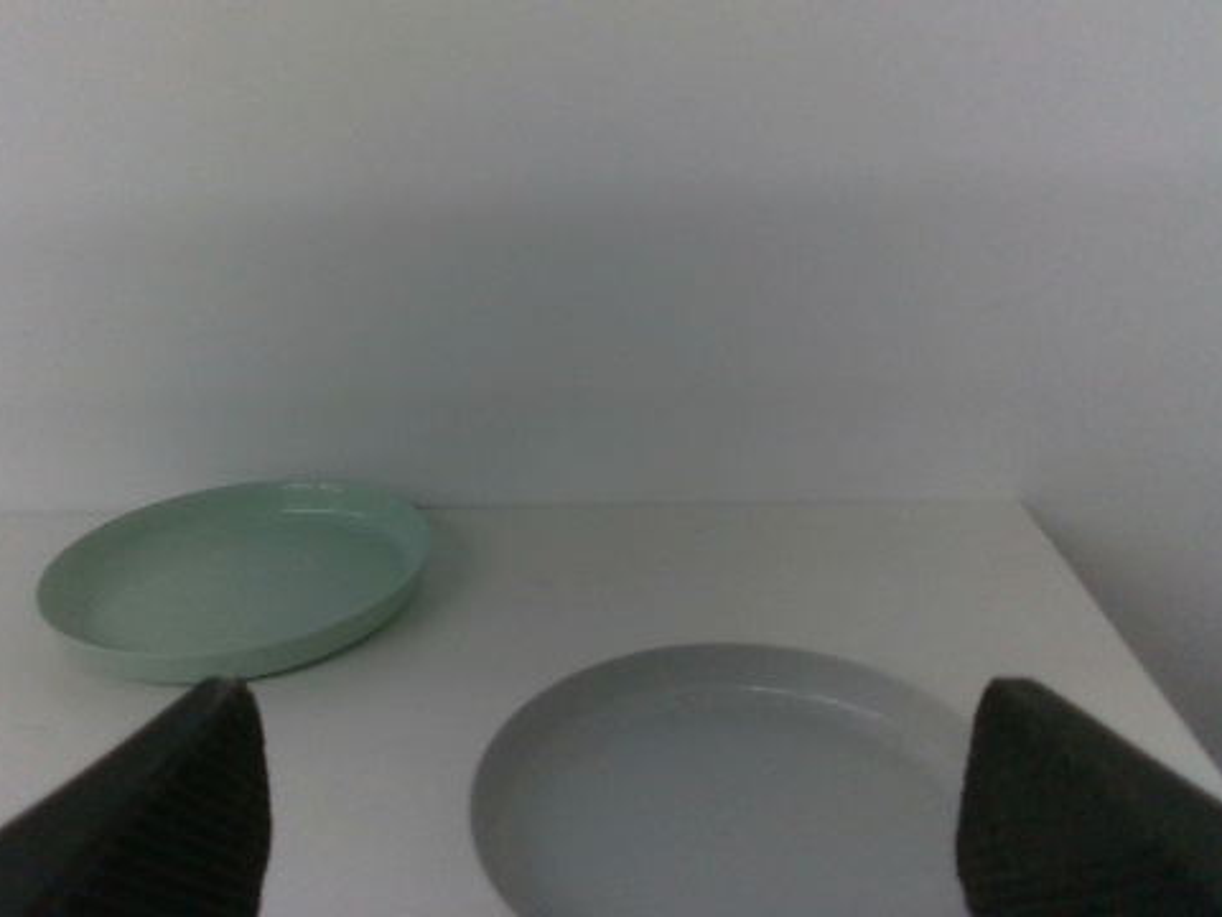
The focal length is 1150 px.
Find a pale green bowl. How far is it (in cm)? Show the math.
Pixel: (232, 582)
Opposite edges: (38, 599), (421, 564)
Span in pixels = sqrt((421 - 38)^2 + (599 - 564)^2) = 385 px
True span ≈ 17.8 cm
Distance from the camera = focal length * true span / span in pixels = 1150 * 17.8 / 385 = 53.2 cm
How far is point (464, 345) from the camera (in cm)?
63.7
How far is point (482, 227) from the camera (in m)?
0.610
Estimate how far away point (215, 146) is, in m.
0.597
